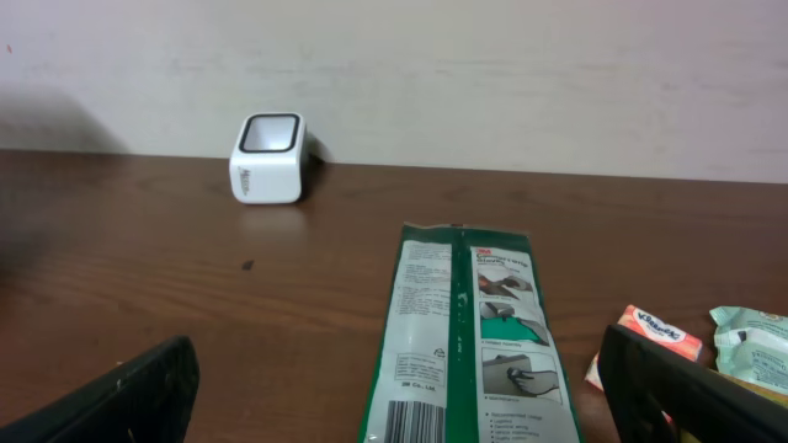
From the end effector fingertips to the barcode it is 175 millimeters.
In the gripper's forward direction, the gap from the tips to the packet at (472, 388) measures 124 millimeters.
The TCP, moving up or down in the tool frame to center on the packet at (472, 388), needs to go 142 millimeters down.
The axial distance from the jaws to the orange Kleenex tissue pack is 152 millimeters.
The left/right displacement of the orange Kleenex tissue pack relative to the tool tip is 209 millimeters right.
